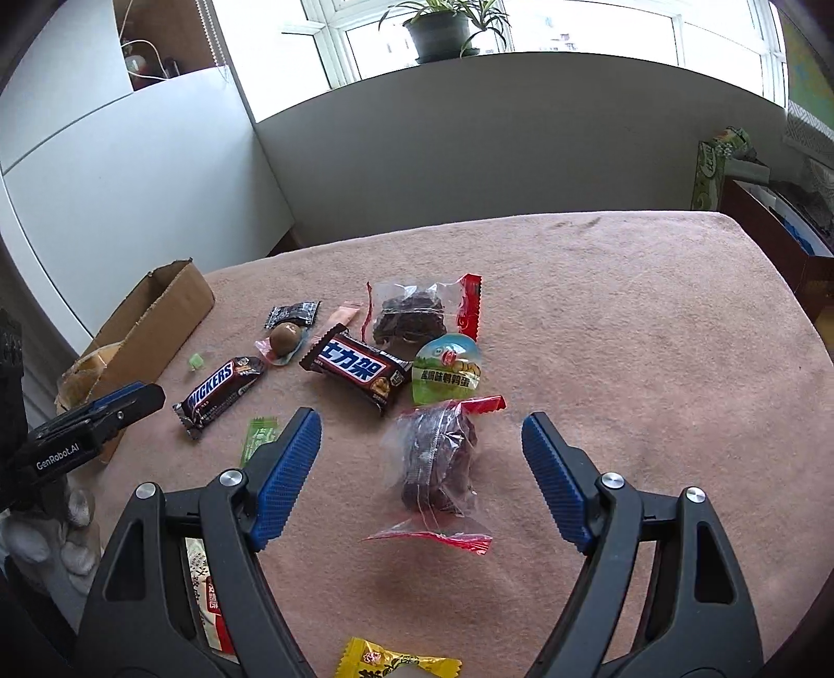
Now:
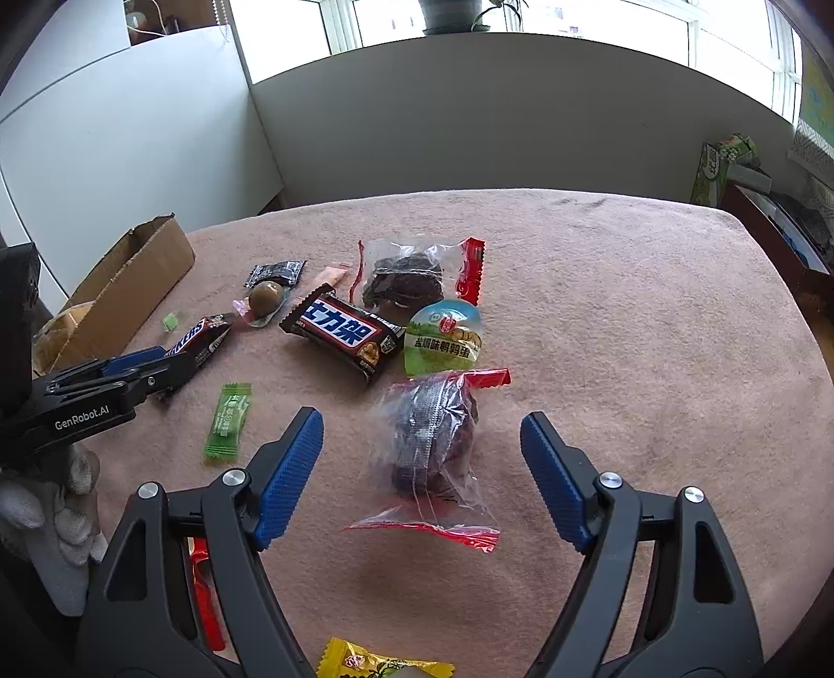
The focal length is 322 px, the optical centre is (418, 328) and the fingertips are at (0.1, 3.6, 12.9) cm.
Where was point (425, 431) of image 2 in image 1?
[427, 454]
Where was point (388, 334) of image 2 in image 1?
[397, 368]
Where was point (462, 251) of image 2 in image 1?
[461, 287]
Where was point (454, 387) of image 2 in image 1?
[452, 414]
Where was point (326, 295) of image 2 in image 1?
[339, 335]
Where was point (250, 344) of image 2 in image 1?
[273, 381]
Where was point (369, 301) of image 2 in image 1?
[380, 339]
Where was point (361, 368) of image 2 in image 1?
[374, 401]
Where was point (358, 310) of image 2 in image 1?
[369, 348]
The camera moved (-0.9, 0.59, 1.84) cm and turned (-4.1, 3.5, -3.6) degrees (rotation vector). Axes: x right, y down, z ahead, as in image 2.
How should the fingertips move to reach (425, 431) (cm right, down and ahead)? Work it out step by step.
Match in image 1: (427, 454)
Lens distortion: small
Corrected for the turn = (427, 454) rotated by (4.1, -3.5, 3.6) degrees = (400, 428)
Parallax in x = 400 - 425 = -25 px
Pixels from centre = 400 - 418 = -18 px
Depth = (focal length * move right - pixels from centre * move ahead) / parallax = (322 * (-0.9) - (-18) * 1.84) / (-25) = (-289.8 - (-33.12)) / (-25) = -256.68 / (-25) = 10.3 cm
Right of the camera = (x - centre x) * depth / focal length = (425 - 418) * 10.3 / 322 = 0.2 cm
Down from the camera = (y - centre y) * depth / focal length = (431 - 328) * 10.3 / 322 = 3.3 cm
From the fingertips = (right, down, depth) - fingertips = (0.2, 3.3, 10.3) - (0.1, 3.6, 12.9) = (0.1, -0.3, -2.6) cm
Would closing now pinch that exact spot? yes
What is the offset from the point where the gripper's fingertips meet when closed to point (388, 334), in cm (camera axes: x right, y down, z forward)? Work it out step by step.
Match in image 1: (397, 368)
Lens distortion: too large to triangulate
Estimated depth ~ 16.2 cm
Right of the camera = (x - centre x) * depth / focal length = (388 - 418) * 16.2 / 322 = -1.5 cm
Down from the camera = (y - centre y) * depth / focal length = (334 - 328) * 16.2 / 322 = 0.3 cm
From the fingertips = (right, down, depth) - fingertips = (-1.5, 0.3, 16.2) - (0.1, 3.6, 12.9) = (-1.6, -3.3, 3.3) cm
Would closing now pinch that exact spot? no
